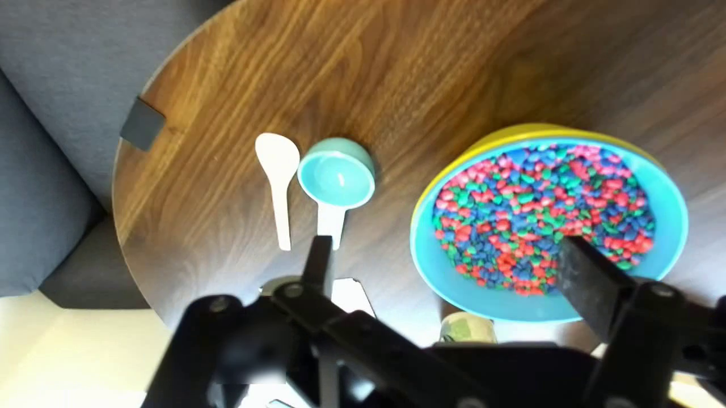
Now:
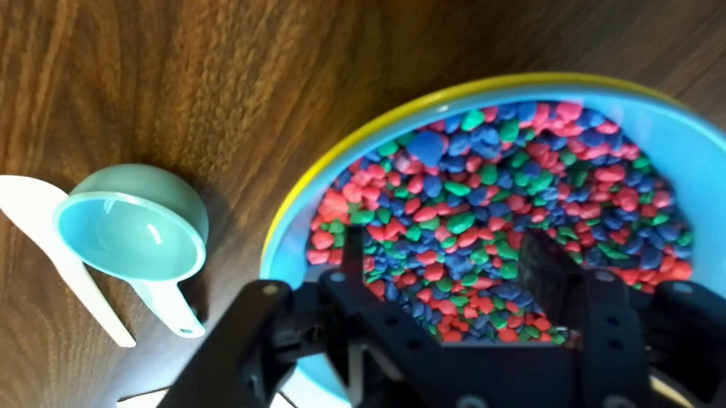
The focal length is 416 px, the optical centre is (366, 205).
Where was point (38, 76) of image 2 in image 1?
[306, 85]
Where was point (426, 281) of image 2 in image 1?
[496, 230]
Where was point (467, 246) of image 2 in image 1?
[526, 211]
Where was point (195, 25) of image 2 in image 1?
[399, 71]
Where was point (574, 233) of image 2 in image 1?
[589, 214]
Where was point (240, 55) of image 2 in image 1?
[418, 89]
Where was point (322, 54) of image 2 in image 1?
[463, 94]
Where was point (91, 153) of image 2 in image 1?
[316, 127]
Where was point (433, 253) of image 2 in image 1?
[506, 212]
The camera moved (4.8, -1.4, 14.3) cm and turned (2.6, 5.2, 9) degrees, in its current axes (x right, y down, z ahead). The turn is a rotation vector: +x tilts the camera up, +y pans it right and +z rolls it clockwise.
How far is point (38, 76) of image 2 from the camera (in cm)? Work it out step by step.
In image 1: (306, 85)
Lens distortion: small
With the camera's turn undone = (306, 85) rotated by (-2.6, -5.2, -9) degrees = (251, 117)
Disparity in x = 251 - 38 = 213 px
Pixels from centre = 251 - 366 = -115 px
Depth = (focal length * move right - pixels from centre * move ahead) / disparity = (416 * 4.8 - (-115) * 14.3) / 213 = (1996.8 - (-1644.5)) / 213 = 3641.3 / 213 = 17.1 cm
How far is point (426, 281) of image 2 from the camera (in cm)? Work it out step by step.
In image 1: (496, 230)
Lens distortion: small
With the camera's turn undone = (496, 230) rotated by (-2.6, -5.2, -9) degrees = (460, 231)
Disparity in y = 231 - 281 = -50 px
Pixels from centre = 231 - 205 = 26 px
Depth = (focal length * move down - pixels from centre * move ahead) / disparity = (416 * (-1.4) - 26 * 14.3) / (-50) = (-582.4 - 371.8) / (-50) = -954.2 / (-50) = 19.1 cm
